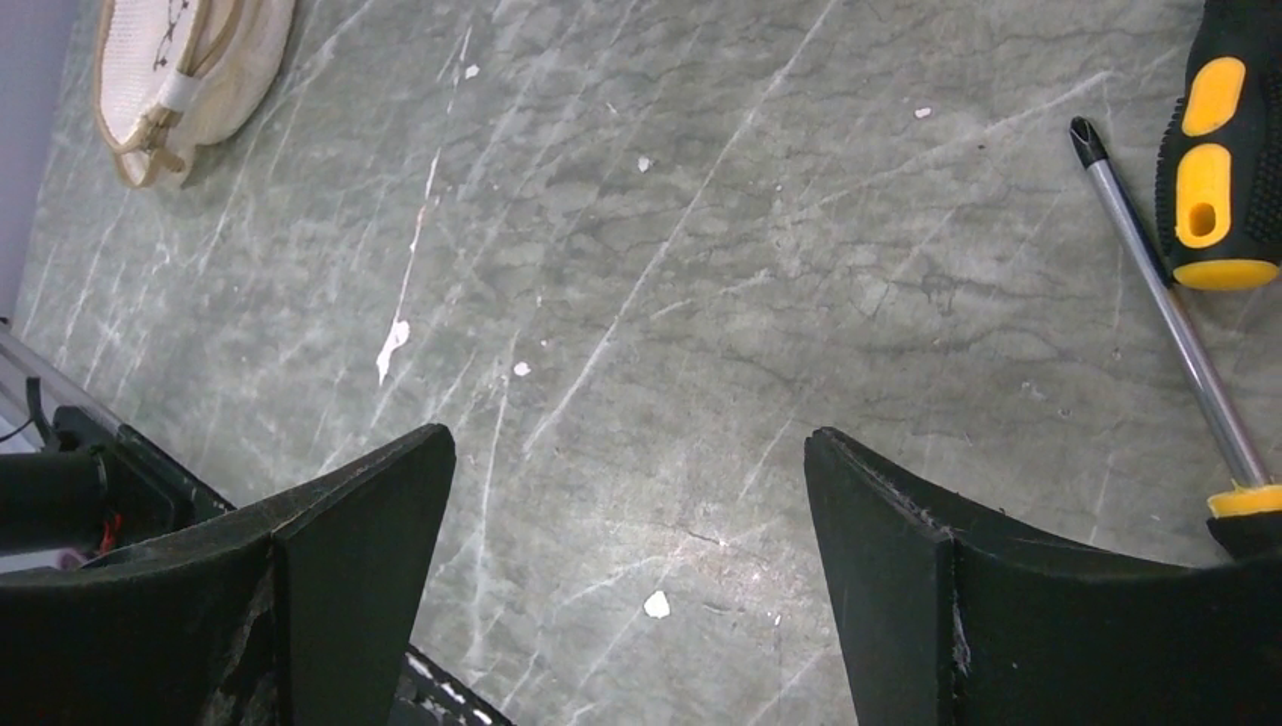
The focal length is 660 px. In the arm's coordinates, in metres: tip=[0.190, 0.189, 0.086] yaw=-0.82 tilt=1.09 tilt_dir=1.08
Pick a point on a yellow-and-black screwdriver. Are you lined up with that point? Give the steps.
Yellow-and-black screwdriver: at (1222, 142)
Where the gripper would land if lowered straight down: (761, 442)
Gap right in the picture ≈ 0.119 m
Gap up in the picture ≈ 0.064 m
Picture right, in the arm's axes = (cos(yaw), sin(yaw)) = (cos(-0.82), sin(-0.82)) = (0.682, -0.731)
Picture up, in the arm's axes = (-sin(yaw), cos(yaw)) = (0.731, 0.682)
Move = gap right · picture right + gap up · picture up = 0.119 · (0.682, -0.731) + 0.064 · (0.731, 0.682) = (0.128, -0.043) m
New position = tip + move = (0.190, 0.189) + (0.128, -0.043) = (0.318, 0.146) m
Length of the move = √(0.128² + (-0.043)²) = 0.135 m
Lined up (within 0.02 m)? 0.135 ≥ 0.02, so no
